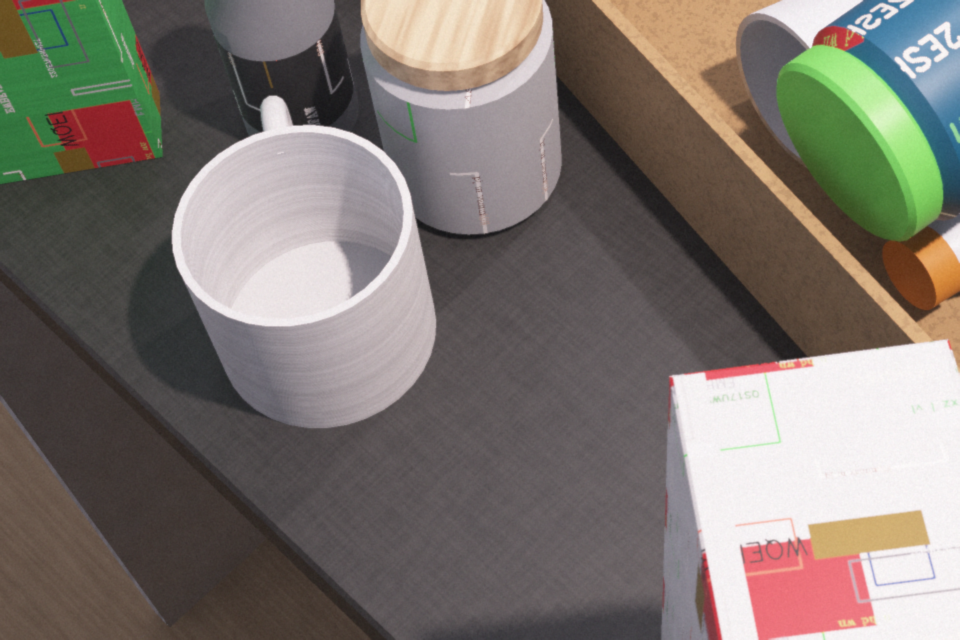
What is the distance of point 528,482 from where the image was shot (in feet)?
1.962

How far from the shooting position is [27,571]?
140.4 centimetres

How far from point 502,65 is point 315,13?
0.093 meters

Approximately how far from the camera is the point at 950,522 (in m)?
0.349

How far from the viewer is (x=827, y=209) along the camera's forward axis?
0.645 meters

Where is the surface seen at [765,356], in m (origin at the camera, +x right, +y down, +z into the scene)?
(0.110, 0.014, 0.617)

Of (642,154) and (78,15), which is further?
(642,154)

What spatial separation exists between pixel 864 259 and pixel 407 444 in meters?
0.195

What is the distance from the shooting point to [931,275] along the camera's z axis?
58.7 centimetres

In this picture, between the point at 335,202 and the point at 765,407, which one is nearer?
the point at 765,407

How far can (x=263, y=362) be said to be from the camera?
0.577m

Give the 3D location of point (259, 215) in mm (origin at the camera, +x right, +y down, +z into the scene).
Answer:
(-87, -41, 628)

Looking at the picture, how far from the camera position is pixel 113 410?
1107 millimetres

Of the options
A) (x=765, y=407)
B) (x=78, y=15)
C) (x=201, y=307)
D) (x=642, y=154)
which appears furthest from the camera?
(x=642, y=154)

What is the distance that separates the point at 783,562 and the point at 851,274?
0.712ft

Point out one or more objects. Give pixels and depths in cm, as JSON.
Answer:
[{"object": "mug", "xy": [306, 257], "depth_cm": 65.4}]

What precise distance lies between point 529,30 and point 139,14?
9.54 inches

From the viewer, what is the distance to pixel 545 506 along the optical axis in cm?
59.2
